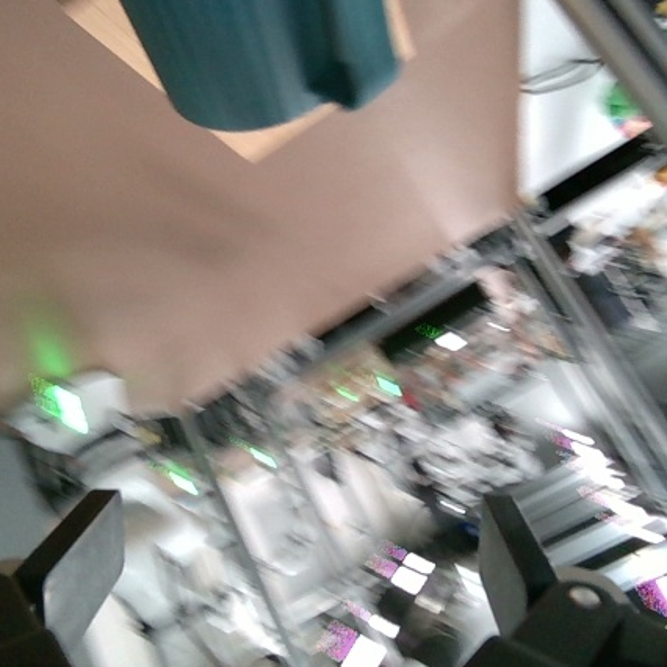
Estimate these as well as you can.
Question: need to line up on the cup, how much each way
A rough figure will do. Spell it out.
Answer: Left by two centimetres and up by fourteen centimetres

